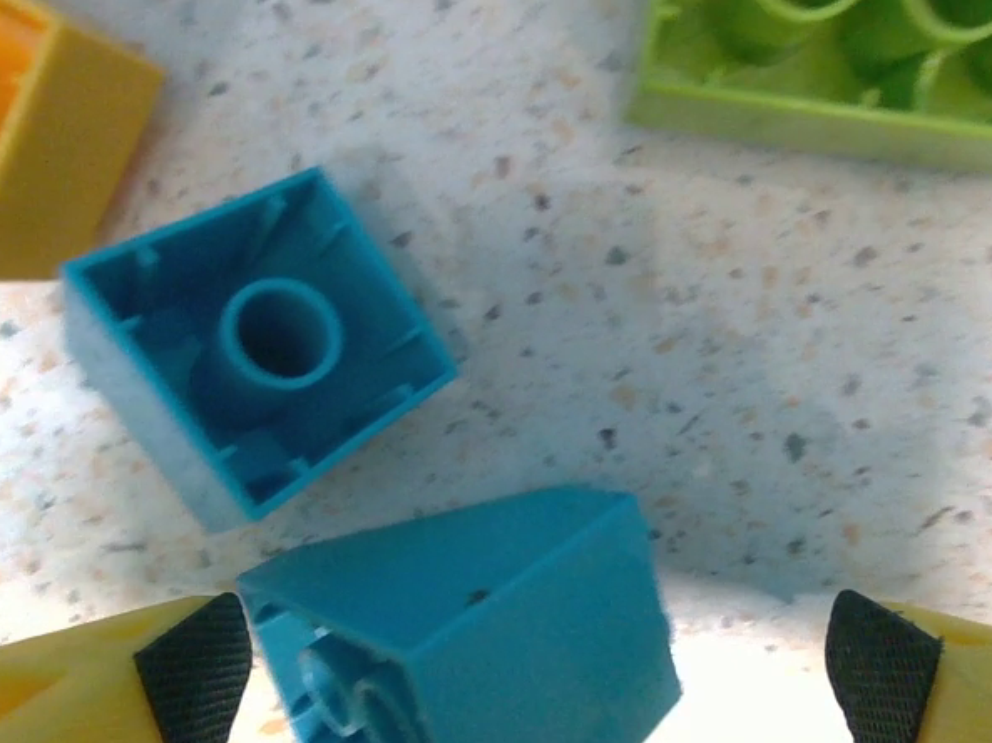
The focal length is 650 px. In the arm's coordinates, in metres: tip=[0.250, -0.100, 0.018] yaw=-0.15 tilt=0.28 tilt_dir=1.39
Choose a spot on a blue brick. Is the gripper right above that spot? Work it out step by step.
Blue brick: pixel (480, 638)
Going straight down, the gripper lands at: (538, 633)
Offset right in the picture ≈ -0.006 m
Offset up in the picture ≈ 0.013 m
Picture right, in the arm's axes = (cos(yaw), sin(yaw)) = (cos(-0.15), sin(-0.15)) = (0.989, -0.149)
Picture up, in the arm's axes = (-sin(yaw), cos(yaw)) = (0.149, 0.989)
Move = offset right · picture right + offset up · picture up = -0.006 · (0.989, -0.149) + 0.013 · (0.149, 0.989) = (-0.004, 0.014) m
New position = tip + move = (0.250, -0.100) + (-0.004, 0.014) = (0.246, -0.086) m
Length of the move = √((-0.004)² + 0.014²) = 0.015 m
Lined up (within 0.02 m)? 0.015 < 0.02, so yes
